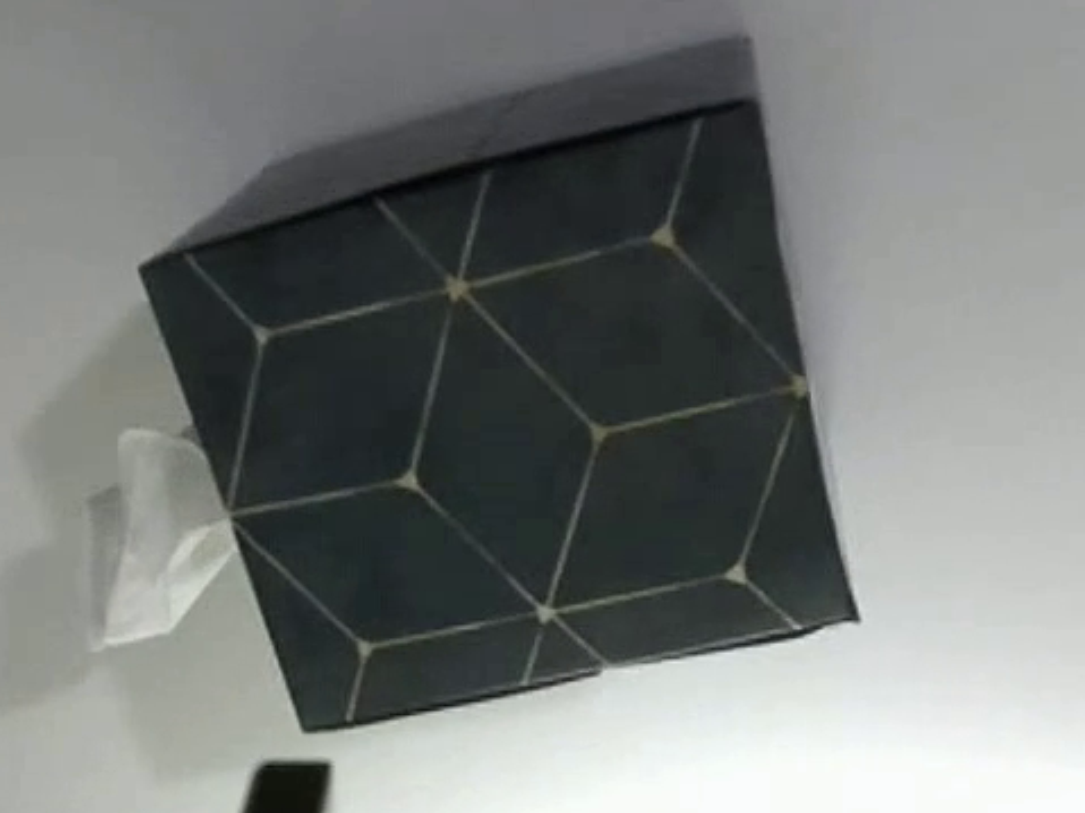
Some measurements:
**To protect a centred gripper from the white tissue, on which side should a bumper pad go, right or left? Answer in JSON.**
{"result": "left"}

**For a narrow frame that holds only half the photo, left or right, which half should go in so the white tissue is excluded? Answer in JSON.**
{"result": "right"}

